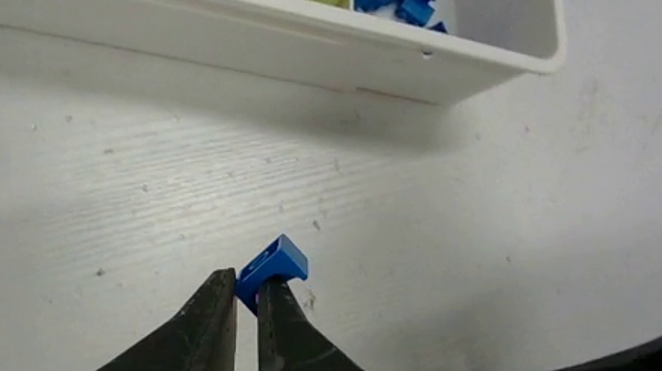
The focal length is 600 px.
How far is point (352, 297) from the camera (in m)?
0.260
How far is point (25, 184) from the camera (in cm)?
22.3
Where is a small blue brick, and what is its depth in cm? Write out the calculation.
Location: (282, 262)
Edges: (243, 300), (300, 251)
Span in pixels = √((300 − 243)² + (300 − 251)²) = 75 px
True span ≈ 1.9 cm
Depth = focal length × true span / span in pixels = 600 × 1.9 / 75 = 15.2 cm
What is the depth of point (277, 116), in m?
0.265
